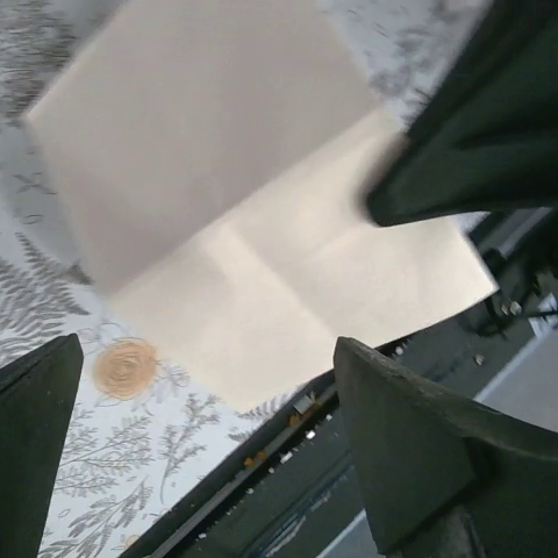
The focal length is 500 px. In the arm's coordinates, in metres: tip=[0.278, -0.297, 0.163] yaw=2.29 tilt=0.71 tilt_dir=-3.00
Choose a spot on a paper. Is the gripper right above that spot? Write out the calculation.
Paper: pixel (214, 128)
Spot straight below the gripper: (152, 300)
Error right in the image ≈ 0.017 m
Error up in the image ≈ 0.062 m
Image right, in the arm's axes = (cos(yaw), sin(yaw)) = (cos(2.29), sin(2.29)) = (-0.659, 0.752)
Image up, in the arm's axes = (-sin(yaw), cos(yaw)) = (-0.752, -0.659)
Move = error right * image right + error up * image up = 0.017 * (-0.659, 0.752) + 0.062 * (-0.752, -0.659) = (-0.058, -0.028) m
Target = tip + move = (0.278, -0.297) + (-0.058, -0.028) = (0.220, -0.325) m
Distance to move = sqrt((-0.058)^2 + (-0.028)^2) = 0.064 m
Lined up (within 0.02 m)? 0.064 >= 0.02, so no
